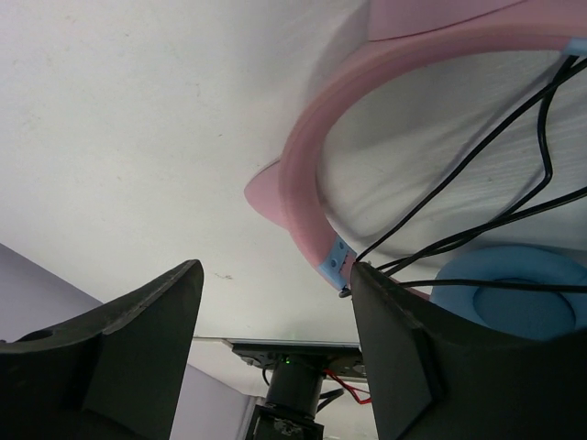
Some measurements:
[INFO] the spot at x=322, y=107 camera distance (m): 0.135
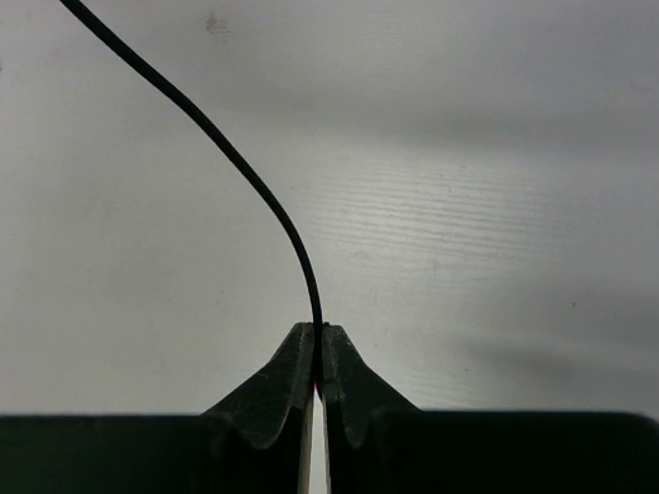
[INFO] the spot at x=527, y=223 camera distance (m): 0.258
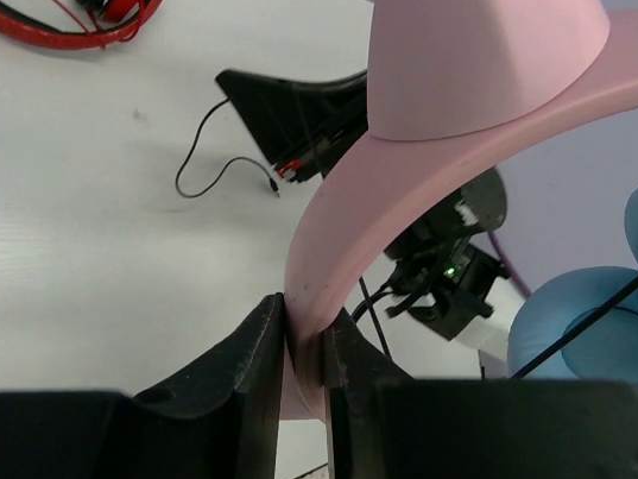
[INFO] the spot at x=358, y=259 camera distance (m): 0.103
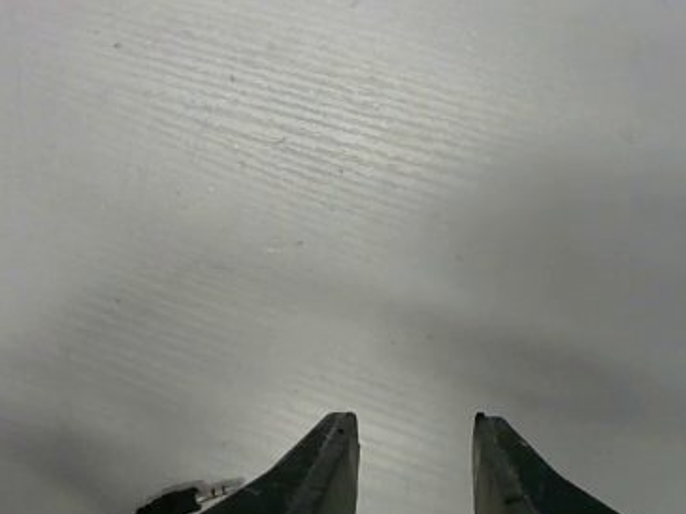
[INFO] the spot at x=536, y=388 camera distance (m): 0.219
